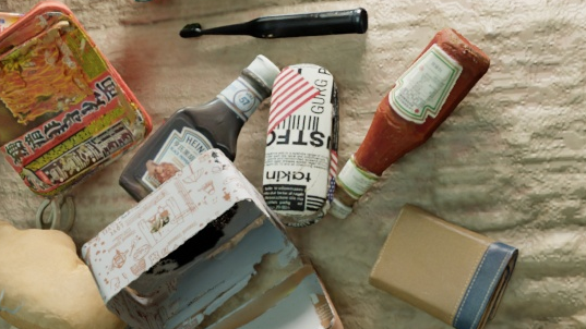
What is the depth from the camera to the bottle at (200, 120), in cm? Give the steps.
Edges: (119, 182), (280, 71)
Physical size parallel to the image plane: about 19.8 cm
Apparent size = sqrt((280 - 119)^2 + (182 - 71)^2) = 196 px
Focal length: about 1000 px
Distance = focal length * physical size / apparent size = 1000 * 19.8 / 196 = 101.0 cm
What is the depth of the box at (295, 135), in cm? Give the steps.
Edges: (310, 64), (293, 227)
Physical size parallel to the image plane: about 16.1 cm
Apparent size = sqrt((310 - 293)^2 + (227 - 64)^2) = 164 px
Distance = focal length * physical size / apparent size = 1000 * 16.1 / 164 = 98.2 cm
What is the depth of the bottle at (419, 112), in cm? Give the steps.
Edges: (471, 42), (329, 210)
Physical size parallel to the image plane: about 20.8 cm
Apparent size = sqrt((471 - 329)^2 + (210 - 42)^2) = 220 px
Distance = focal length * physical size / apparent size = 1000 * 20.8 / 220 = 94.5 cm
